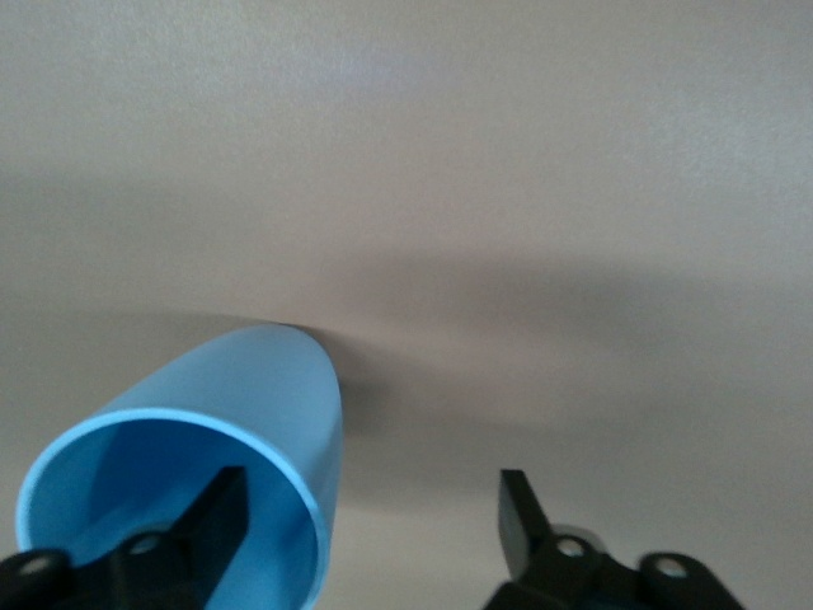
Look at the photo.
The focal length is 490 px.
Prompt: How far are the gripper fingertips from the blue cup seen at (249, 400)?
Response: approx 2.3 inches

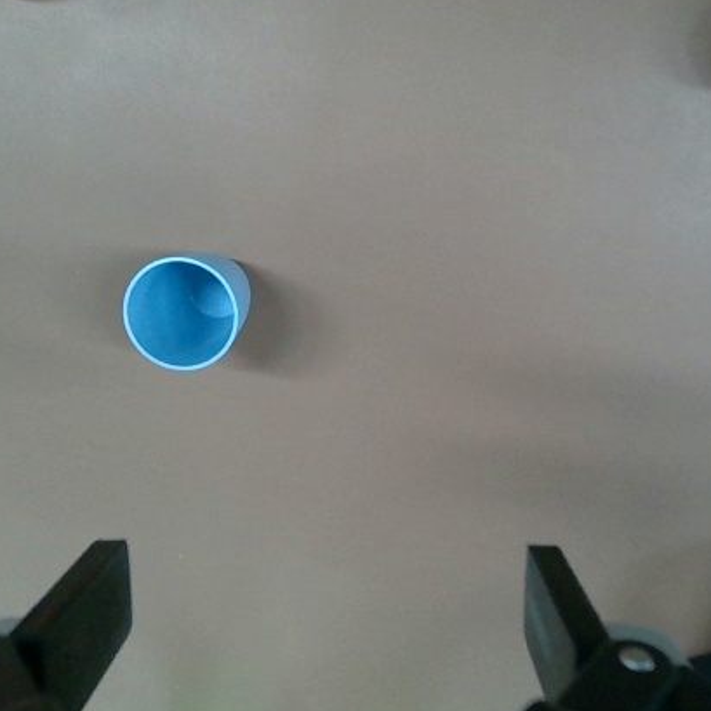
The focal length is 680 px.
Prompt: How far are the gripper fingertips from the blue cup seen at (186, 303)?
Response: approx 16.1 inches

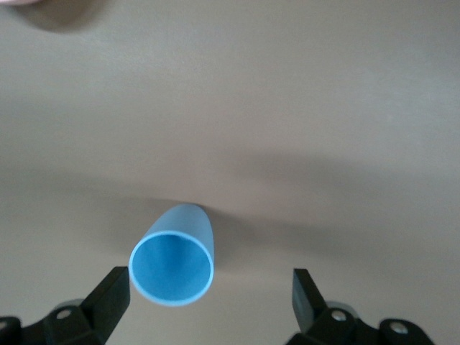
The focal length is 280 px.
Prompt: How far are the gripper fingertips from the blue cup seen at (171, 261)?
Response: approx 6.6 inches

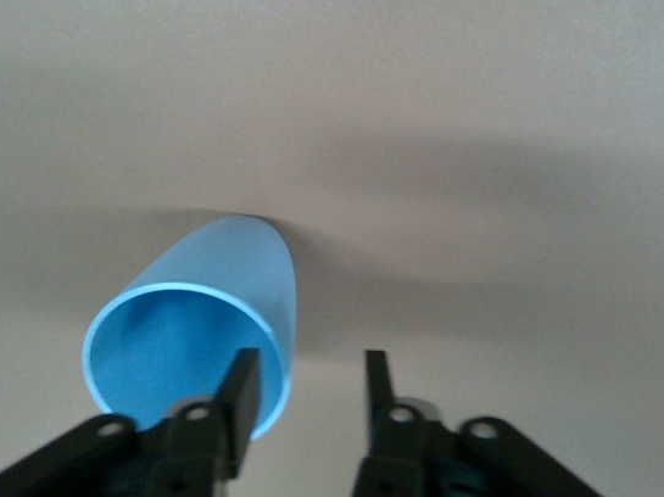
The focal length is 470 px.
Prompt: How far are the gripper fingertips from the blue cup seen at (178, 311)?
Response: approx 4.2 inches

